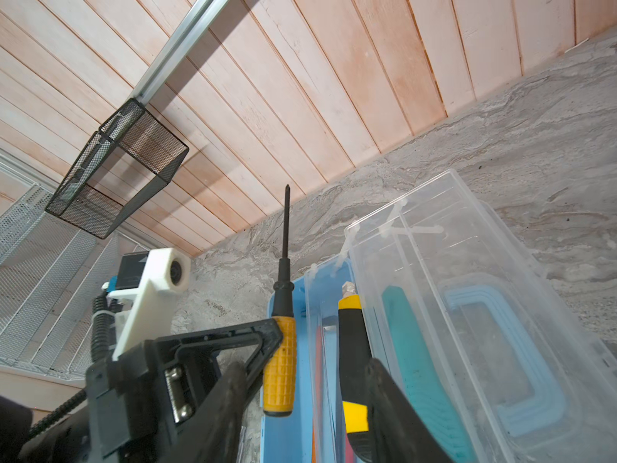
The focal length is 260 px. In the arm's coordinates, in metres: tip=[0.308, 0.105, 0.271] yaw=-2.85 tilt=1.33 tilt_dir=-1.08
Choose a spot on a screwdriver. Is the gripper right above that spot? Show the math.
Screwdriver: pixel (278, 396)
Going straight down, the gripper lands at: (475, 452)
Offset right in the picture ≈ -0.060 m
Offset up in the picture ≈ 0.014 m
Picture right, in the arm's axes = (cos(yaw), sin(yaw)) = (cos(-2.85), sin(-2.85)) = (-0.958, -0.287)
Picture up, in the arm's axes = (-sin(yaw), cos(yaw)) = (0.287, -0.958)
Move = offset right × picture right + offset up × picture up = -0.060 × (-0.958, -0.287) + 0.014 × (0.287, -0.958) = (0.061, 0.004) m
Goal = tip + move = (0.308, 0.105) + (0.061, 0.004) = (0.369, 0.109) m
Distance to move = √(0.061² + 0.004²) = 0.061 m
Lined up (within 0.02 m)? 0.061 ≥ 0.02, so no
